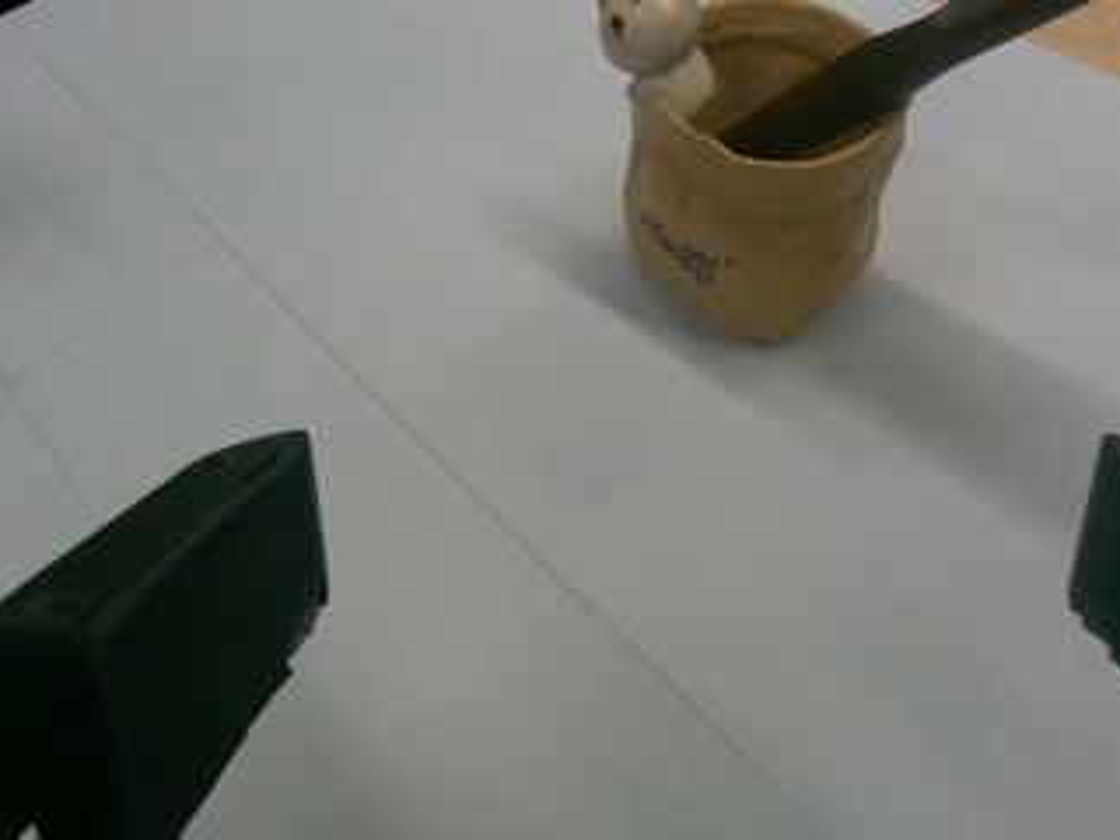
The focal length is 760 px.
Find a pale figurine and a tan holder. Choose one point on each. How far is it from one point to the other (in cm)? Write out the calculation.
Pale figurine: at (666, 71), depth: about 20.3 cm
Tan holder: at (754, 232), depth: about 21.1 cm
Difference in the image plane: about 4.8 cm
Depth difference = 21.1 - 20.3 = 0.8 cm
Distance = sqrt(difference in the image plane^2 + depth difference^2) = sqrt(4.8^2 + 0.8^2) = 4.9 cm
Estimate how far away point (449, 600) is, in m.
0.22
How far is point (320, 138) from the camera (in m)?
0.33
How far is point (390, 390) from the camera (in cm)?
26.1
